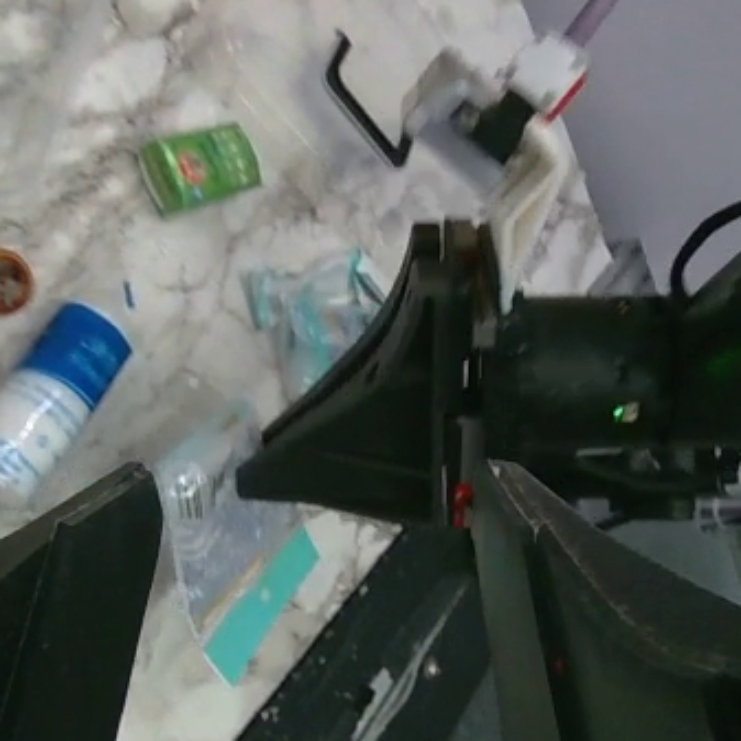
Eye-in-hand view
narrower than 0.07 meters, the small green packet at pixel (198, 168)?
yes
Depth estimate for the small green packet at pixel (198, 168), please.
0.398 meters
